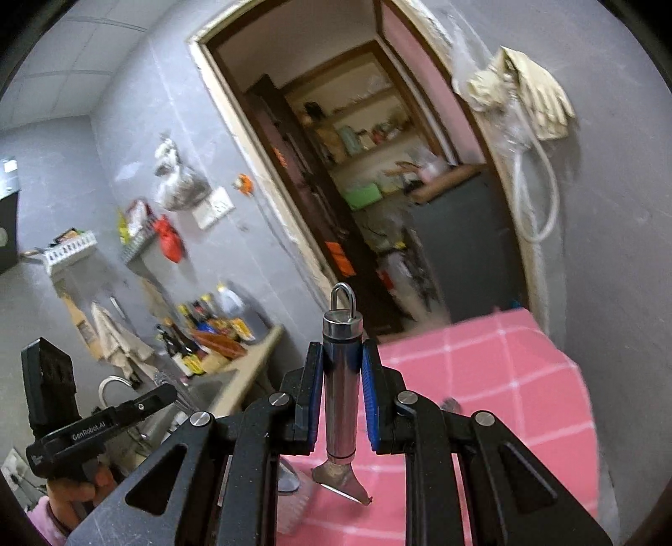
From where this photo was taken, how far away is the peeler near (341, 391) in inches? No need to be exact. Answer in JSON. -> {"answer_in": 4}
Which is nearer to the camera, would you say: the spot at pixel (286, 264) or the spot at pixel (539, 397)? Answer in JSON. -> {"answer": "spot at pixel (539, 397)"}
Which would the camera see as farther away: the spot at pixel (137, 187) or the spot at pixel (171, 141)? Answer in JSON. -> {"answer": "spot at pixel (137, 187)"}
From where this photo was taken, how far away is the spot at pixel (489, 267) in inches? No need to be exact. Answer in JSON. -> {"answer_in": 43}
